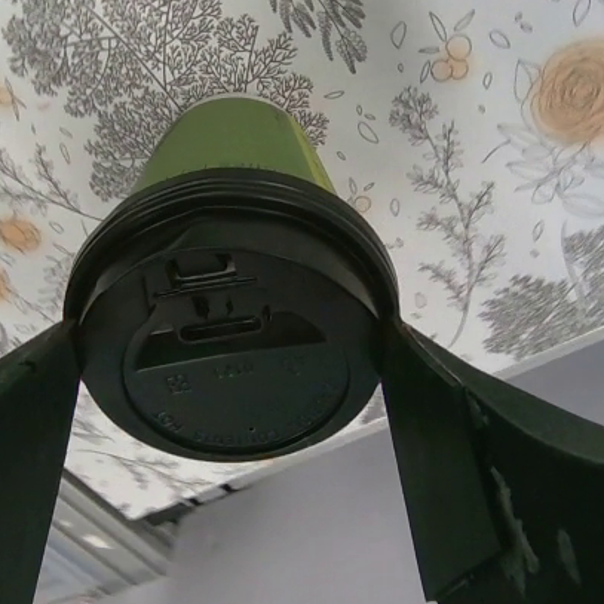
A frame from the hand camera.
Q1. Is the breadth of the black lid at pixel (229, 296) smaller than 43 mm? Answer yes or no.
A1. no

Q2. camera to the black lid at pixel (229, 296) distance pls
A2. Looks like 13.3 cm.

